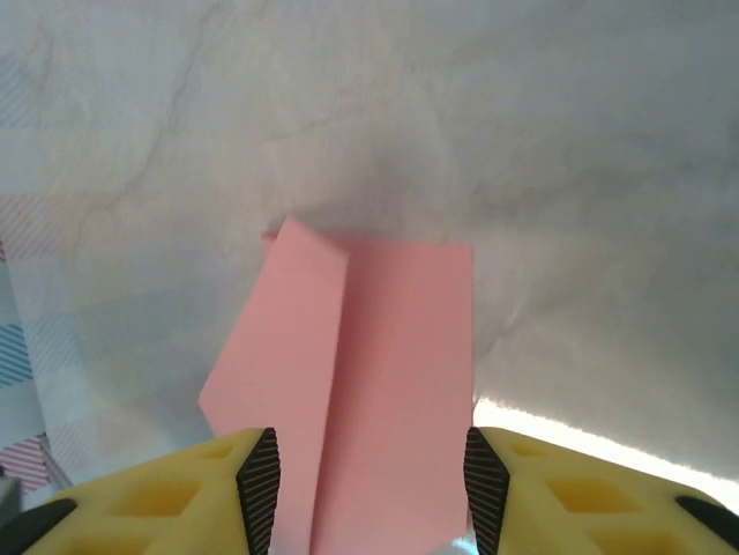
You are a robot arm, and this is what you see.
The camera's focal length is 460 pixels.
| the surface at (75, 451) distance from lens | 525 mm |
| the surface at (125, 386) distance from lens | 356 mm |
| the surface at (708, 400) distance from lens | 97 mm |
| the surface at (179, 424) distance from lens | 297 mm |
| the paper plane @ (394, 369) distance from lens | 157 mm |
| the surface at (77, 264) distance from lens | 370 mm |
